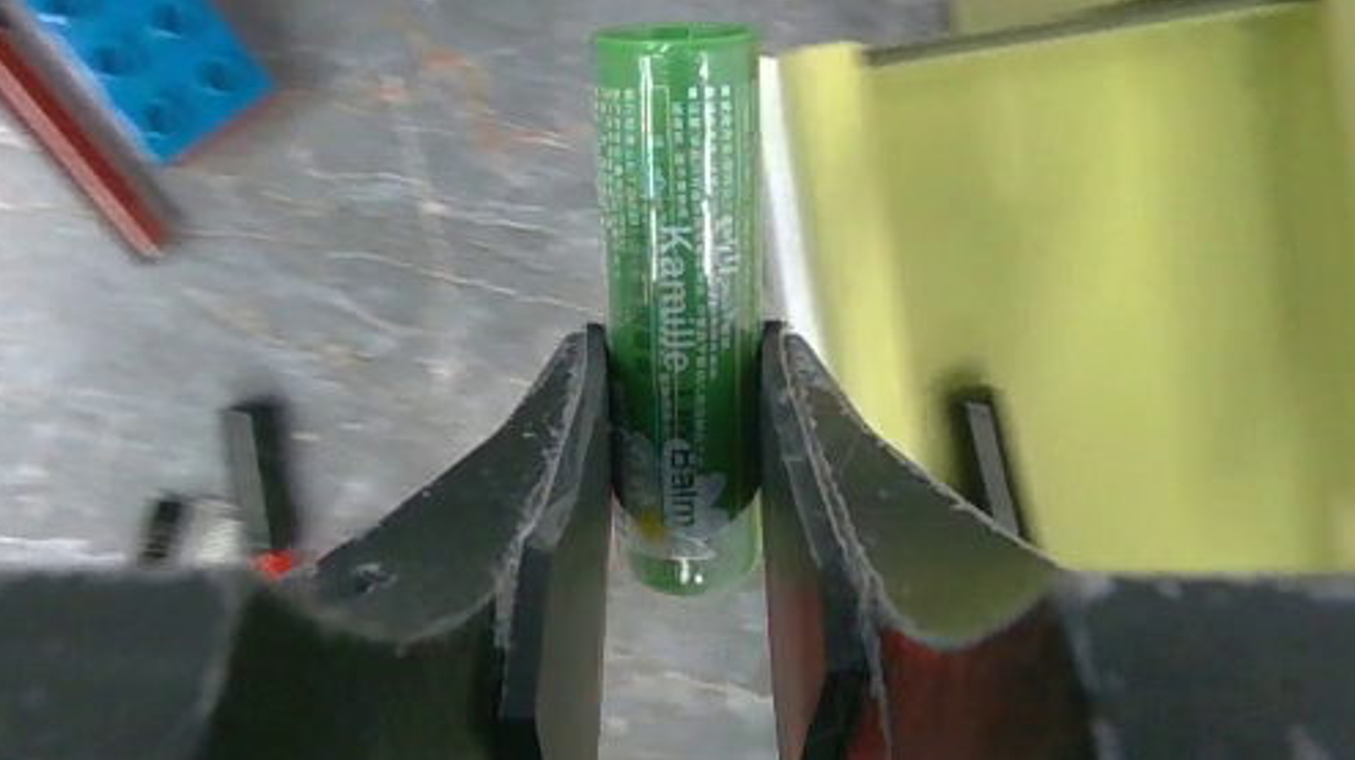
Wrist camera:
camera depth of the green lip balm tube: 5 inches
